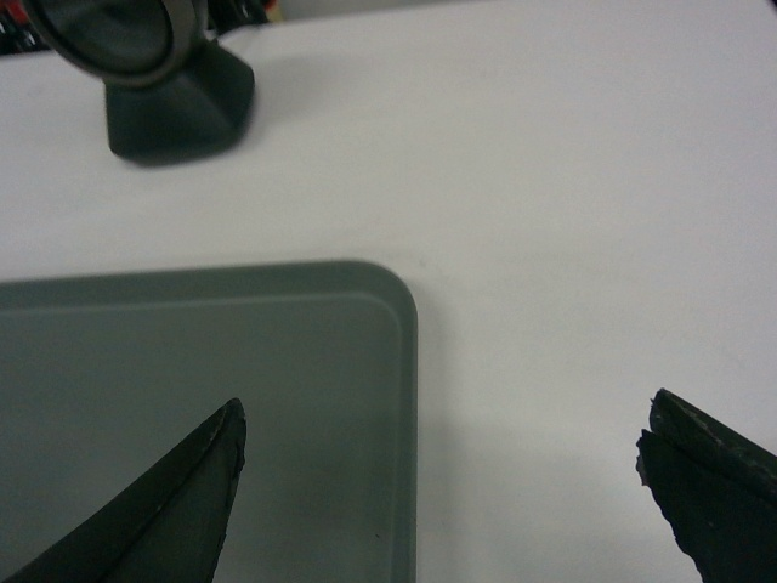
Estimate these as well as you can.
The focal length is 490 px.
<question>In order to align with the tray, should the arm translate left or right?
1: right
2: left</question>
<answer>2: left</answer>
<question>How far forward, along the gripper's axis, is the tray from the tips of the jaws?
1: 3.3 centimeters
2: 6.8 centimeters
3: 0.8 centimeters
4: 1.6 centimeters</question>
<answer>2: 6.8 centimeters</answer>
